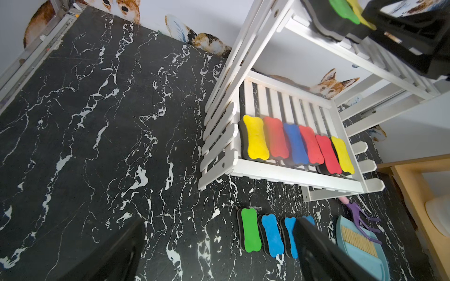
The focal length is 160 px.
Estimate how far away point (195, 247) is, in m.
0.284
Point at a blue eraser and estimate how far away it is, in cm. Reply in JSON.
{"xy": [299, 158], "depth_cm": 25.5}
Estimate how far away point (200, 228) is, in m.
0.299
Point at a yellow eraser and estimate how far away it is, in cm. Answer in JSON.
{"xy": [347, 168], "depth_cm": 29.2}
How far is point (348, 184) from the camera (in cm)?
28.7
